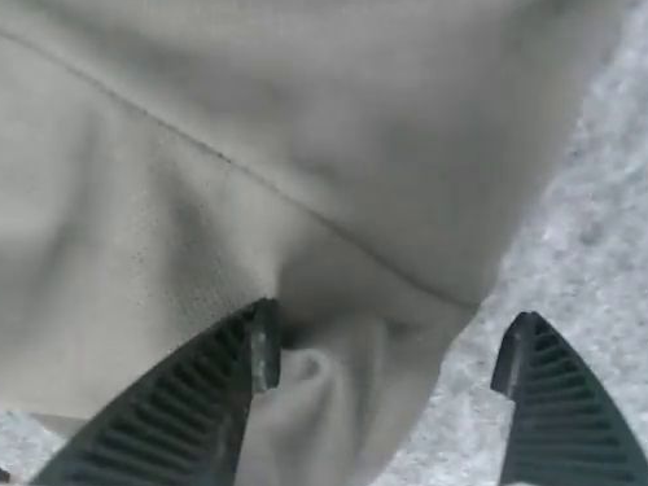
Query: Range to the olive shirt at (x=222, y=106)?
(A) 25.4 cm
(B) 12.4 cm
Result: (B)
Query: From where this photo was taken, how far away is pixel (x=249, y=55)?
(A) 11.7 cm
(B) 22.8 cm
Result: (A)
Query: Who's farther from the camera here, pixel (x=31, y=237) or pixel (x=166, y=384)?
(A) pixel (x=166, y=384)
(B) pixel (x=31, y=237)
Result: (B)
Query: Pixel (x=582, y=197) — depth?
(A) 8.3 cm
(B) 13.3 cm
Result: (B)
Query: Give me the range from the camera to pixel (x=454, y=158).
(A) 12.4 cm
(B) 25.1 cm
Result: (A)
Query: Estimate the camera's range to pixel (x=311, y=114).
(A) 26.7 cm
(B) 12.2 cm
Result: (B)
